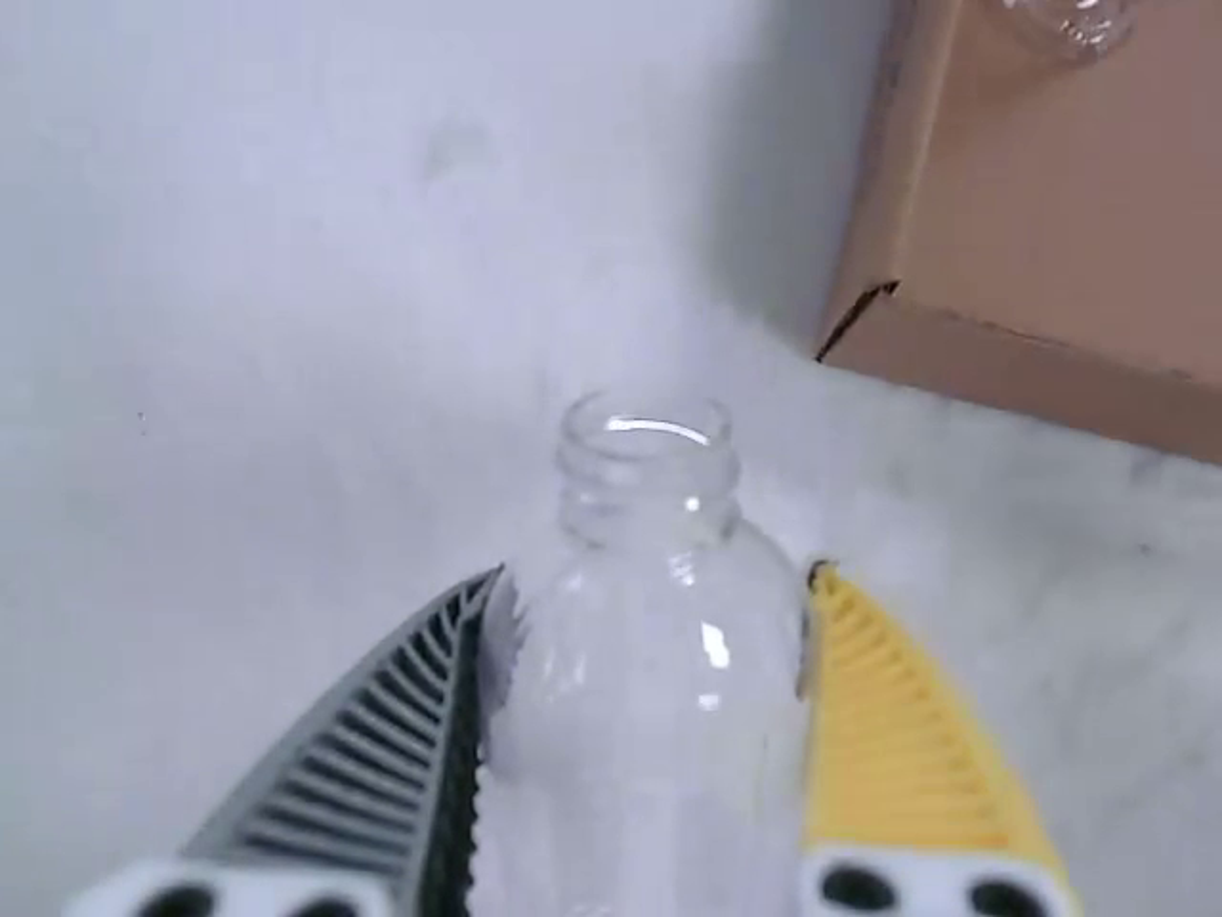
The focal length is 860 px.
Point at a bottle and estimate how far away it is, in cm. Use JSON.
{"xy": [604, 763], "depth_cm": 10.9}
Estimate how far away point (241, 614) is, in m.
0.20
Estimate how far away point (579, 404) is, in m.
0.20
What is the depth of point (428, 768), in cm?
9.2
